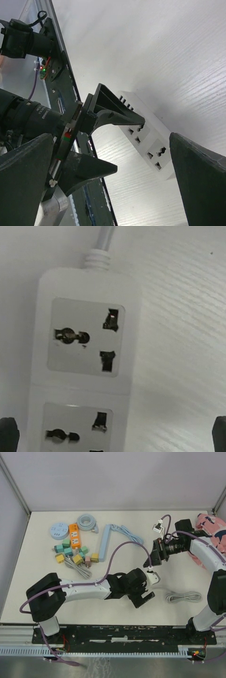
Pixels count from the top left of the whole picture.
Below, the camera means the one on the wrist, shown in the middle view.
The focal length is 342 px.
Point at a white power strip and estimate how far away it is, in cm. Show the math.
Pixel: (83, 394)
Endpoints: (28, 416), (126, 425)
Apparent size = √((126 - 28)² + (425 - 416)²) = 98 px
Physical size ≈ 4.7 cm
Depth = focal length · physical size / apparent size = 342 · 4.7 / 98 = 16.4 cm
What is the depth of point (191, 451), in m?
0.20
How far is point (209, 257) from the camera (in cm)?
17.8
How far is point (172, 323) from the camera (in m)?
0.18
